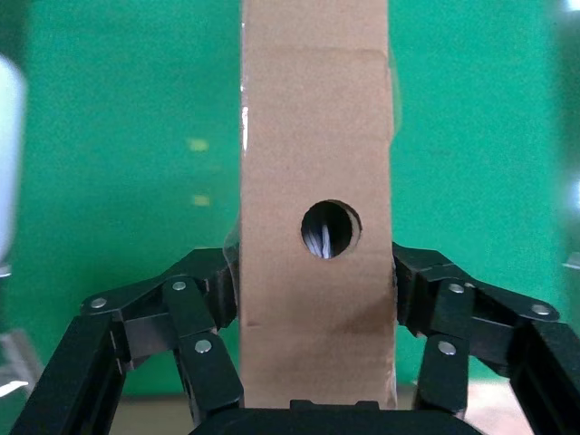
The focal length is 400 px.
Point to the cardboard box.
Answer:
(313, 137)

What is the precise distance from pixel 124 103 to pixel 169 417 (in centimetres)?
31.7

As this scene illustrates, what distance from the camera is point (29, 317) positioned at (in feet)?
1.262

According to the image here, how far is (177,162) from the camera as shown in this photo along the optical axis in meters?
0.405

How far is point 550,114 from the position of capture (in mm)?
464

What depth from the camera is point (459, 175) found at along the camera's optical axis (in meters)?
0.439

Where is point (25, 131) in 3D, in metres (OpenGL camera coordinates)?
(-0.267, 0.087, -0.398)

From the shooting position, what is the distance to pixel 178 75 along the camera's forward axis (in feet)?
1.354

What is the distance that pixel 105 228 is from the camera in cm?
39.2

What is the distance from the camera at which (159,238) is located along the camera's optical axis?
397 millimetres

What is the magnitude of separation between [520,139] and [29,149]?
0.528m

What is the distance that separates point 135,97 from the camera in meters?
0.407

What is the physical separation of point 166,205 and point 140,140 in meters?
0.071

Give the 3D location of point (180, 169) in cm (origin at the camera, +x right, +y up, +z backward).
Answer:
(-11.2, 4.9, -40.5)

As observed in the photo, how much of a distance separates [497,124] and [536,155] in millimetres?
56
